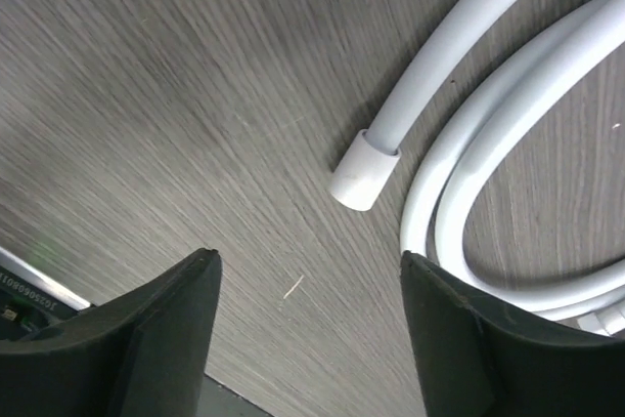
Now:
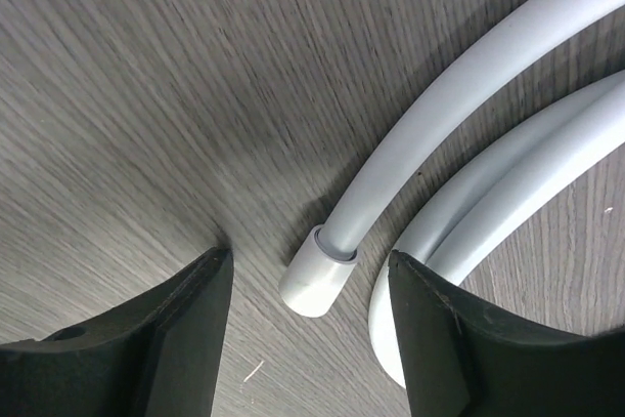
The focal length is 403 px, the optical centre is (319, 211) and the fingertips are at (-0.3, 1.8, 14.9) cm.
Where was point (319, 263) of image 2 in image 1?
[368, 157]
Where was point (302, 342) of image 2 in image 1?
[339, 256]
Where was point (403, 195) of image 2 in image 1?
[437, 102]
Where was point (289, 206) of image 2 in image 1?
[341, 110]
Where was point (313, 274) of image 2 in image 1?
[362, 166]
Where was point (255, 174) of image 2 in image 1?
[314, 76]
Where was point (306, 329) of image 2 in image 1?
[343, 242]
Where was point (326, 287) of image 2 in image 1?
[371, 184]
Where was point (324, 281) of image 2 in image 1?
[371, 174]
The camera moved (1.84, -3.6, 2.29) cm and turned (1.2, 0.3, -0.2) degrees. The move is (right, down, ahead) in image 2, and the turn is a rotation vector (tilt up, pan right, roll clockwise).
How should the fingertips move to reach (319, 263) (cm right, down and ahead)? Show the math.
Same point in image 1: (368, 157)
Lens distortion: small
Corrected for the turn = (368, 157) rotated by (-1.2, -0.3, 0.2) degrees = (366, 166)
Parallax in y = 166 - 263 = -97 px
Pixels from centre = 166 - 211 = -45 px
Depth = (focal length · move down - pixels from centre · move ahead) / parallax = (403 · (-3.6) - (-45) · 2.29) / (-97) = (-1450.8 - (-103.05)) / (-97) = -1347.75 / (-97) = 13.9 cm
Right of the camera = (x - centre x) · depth / focal length = (319 - 319) · 13.9 / 403 = 0.0 cm
Down from the camera = (y - centre y) · depth / focal length = (263 - 211) · 13.9 / 403 = 1.8 cm
Offset = (right, down, depth) - fingertips = (0.0, 1.8, 13.9) - (-0.3, 1.8, 14.9) = (0.3, 0.0, -1.0) cm
If I closed now, would that point be between the fingertips? yes
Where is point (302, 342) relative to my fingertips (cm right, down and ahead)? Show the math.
Same point in image 1: (339, 256)
Lens distortion: small
Corrected for the turn = (339, 256) rotated by (-1.2, -0.3, 0.2) degrees = (337, 265)
Parallax in y = 265 - 342 = -77 px
Pixels from centre = 265 - 211 = 54 px
Depth = (focal length · move down - pixels from centre · move ahead) / parallax = (403 · (-3.6) - 54 · 2.29) / (-77) = (-1450.8 - 123.66) / (-77) = -1574.46 / (-77) = 20.4 cm
Right of the camera = (x - centre x) · depth / focal length = (302 - 319) · 20.4 / 403 = -0.9 cm
Down from the camera = (y - centre y) · depth / focal length = (342 - 211) · 20.4 / 403 = 6.6 cm
Offset = (right, down, depth) - fingertips = (-0.9, 6.6, 20.4) - (-0.3, 1.8, 14.9) = (-0.6, 4.8, 5.5) cm
If I closed now, would that point be between the fingertips? no
